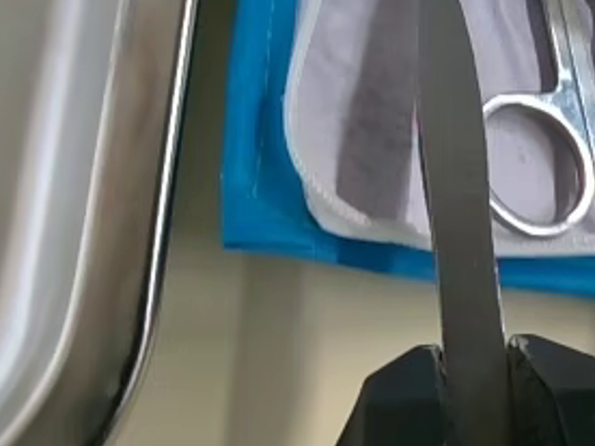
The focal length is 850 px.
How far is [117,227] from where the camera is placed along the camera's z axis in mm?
130

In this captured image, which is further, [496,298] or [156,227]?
[156,227]

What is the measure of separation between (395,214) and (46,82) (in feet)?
0.236

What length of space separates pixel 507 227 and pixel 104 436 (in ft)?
0.240

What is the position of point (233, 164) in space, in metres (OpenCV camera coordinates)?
(-0.009, -0.009, 0.134)

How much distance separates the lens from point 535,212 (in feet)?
0.484

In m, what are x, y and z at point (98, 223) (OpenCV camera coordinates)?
(-0.030, 0.000, 0.133)

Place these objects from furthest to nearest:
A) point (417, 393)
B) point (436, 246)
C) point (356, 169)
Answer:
point (356, 169) > point (436, 246) > point (417, 393)

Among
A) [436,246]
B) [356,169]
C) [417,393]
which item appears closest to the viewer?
[417,393]

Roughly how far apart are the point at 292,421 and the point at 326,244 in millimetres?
31

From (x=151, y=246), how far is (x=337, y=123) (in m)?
0.037

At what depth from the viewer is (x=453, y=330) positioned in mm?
96

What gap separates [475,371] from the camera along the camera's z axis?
0.093 meters

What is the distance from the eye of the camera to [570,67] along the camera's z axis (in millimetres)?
157

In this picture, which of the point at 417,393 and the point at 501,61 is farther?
the point at 501,61

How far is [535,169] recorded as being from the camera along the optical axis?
150 millimetres

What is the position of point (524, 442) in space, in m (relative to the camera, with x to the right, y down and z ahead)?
(0.023, 0.022, 0.083)

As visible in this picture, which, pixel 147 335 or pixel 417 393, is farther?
pixel 147 335

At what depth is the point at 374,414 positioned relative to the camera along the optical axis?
0.076m

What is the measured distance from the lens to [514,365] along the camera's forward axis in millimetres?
91

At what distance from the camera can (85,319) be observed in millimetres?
127

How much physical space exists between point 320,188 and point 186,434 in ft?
0.156

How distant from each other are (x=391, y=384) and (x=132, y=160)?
0.067m
